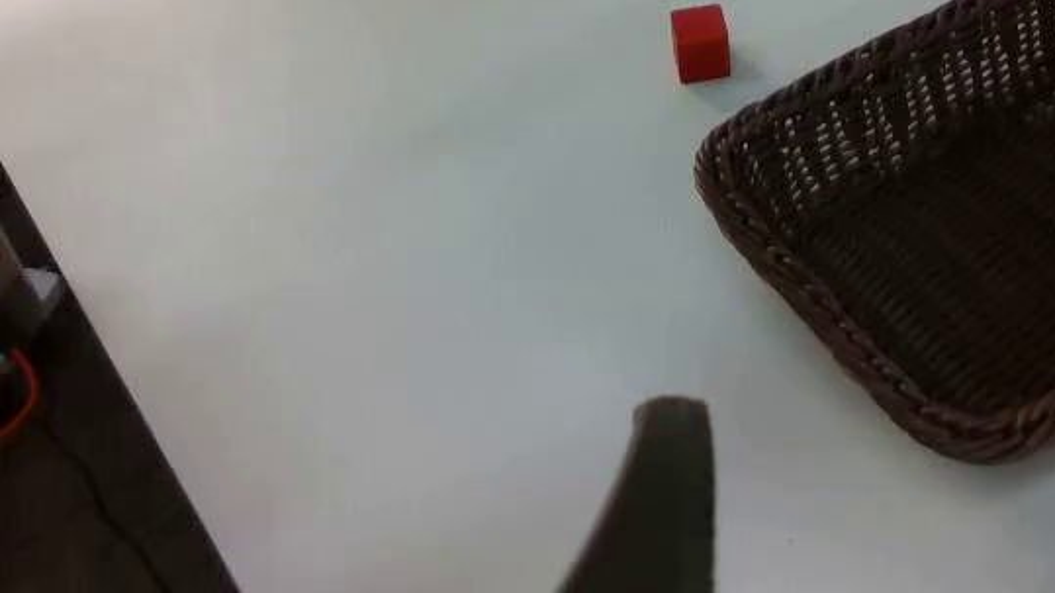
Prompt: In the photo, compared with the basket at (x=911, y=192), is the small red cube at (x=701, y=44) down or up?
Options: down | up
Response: up

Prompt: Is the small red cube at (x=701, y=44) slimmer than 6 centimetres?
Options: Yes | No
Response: Yes

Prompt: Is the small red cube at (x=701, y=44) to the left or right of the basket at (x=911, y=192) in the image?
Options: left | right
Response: left

